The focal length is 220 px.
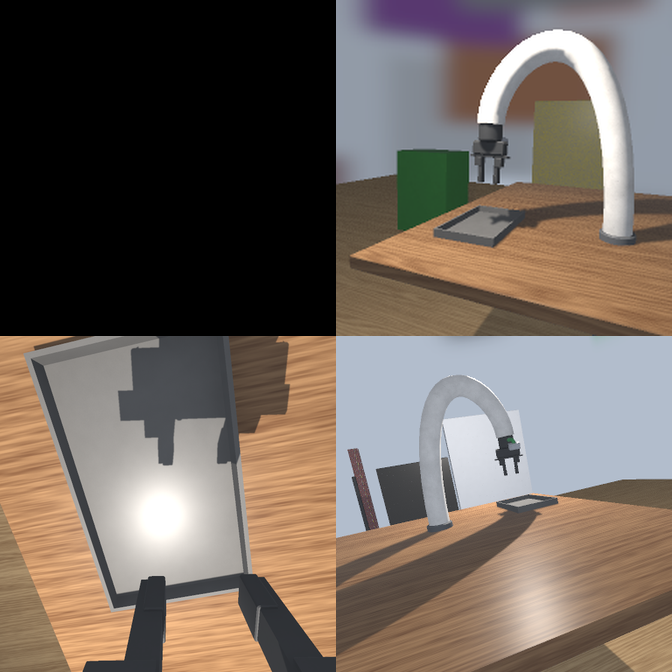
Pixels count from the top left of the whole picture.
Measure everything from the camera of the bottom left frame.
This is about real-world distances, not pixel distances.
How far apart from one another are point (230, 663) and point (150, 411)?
1.126ft

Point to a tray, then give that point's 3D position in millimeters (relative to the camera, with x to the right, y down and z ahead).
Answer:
(150, 459), at (-18, -45, 222)

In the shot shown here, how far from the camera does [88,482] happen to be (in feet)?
0.750

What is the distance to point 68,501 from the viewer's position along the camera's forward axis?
0.238 m

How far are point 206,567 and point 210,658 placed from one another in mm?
147

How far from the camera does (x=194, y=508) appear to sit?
0.237 metres

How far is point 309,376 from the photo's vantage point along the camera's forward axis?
203mm

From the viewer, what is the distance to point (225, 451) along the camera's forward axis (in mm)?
219

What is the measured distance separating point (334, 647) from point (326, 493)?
0.732 feet

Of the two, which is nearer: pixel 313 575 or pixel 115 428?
pixel 115 428

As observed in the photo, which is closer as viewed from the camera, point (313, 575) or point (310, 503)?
point (310, 503)

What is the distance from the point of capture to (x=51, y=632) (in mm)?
1252

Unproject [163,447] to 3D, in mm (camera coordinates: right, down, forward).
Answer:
(-4, -56, 218)

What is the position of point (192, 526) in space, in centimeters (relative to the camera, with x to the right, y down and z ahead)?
(2.7, 2.6, 24.3)

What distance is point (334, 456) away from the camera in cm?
22.4

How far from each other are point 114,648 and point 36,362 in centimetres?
33.8

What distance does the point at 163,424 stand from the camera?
0.212m

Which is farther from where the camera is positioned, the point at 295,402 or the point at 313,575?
the point at 313,575
